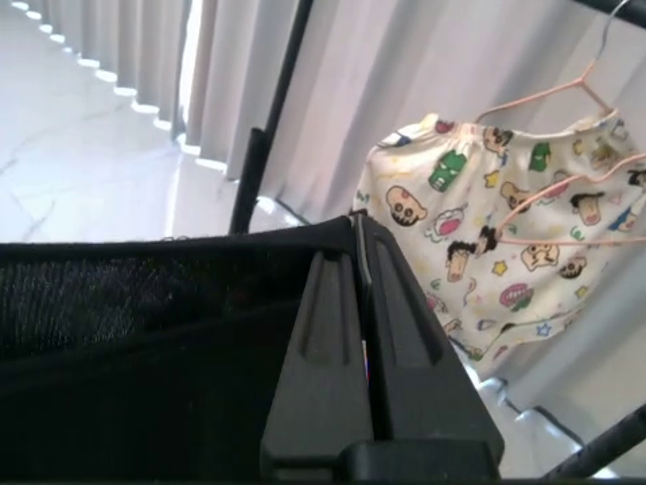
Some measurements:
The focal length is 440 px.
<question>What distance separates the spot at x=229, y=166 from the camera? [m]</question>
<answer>about 1.873 m</answer>
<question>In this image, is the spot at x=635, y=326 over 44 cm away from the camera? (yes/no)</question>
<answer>yes</answer>
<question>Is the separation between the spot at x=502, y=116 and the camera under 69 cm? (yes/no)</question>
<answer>no</answer>
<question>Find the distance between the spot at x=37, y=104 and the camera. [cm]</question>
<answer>about 189.5 cm</answer>
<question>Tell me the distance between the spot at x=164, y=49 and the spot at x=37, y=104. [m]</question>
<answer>about 0.619 m</answer>
